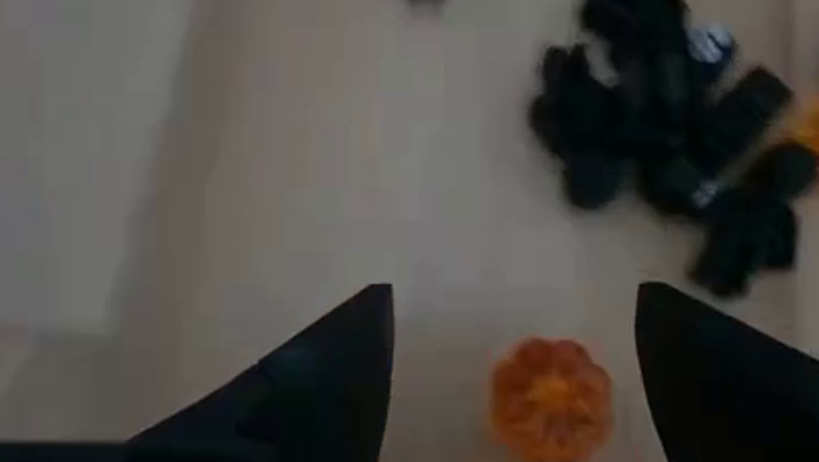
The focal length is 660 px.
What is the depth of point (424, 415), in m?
0.126
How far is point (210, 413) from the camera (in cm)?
6.4
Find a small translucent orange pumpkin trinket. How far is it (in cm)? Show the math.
Position in the image: (552, 399)
Opposite edges: (490, 402), (612, 402)
Size in the image = 612 - 490 = 122 px
Physical size ~ 2.3 cm
Depth = focal length * physical size / size in the image = 660 * 2.3 / 122 = 12.4 cm
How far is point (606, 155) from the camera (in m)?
0.132
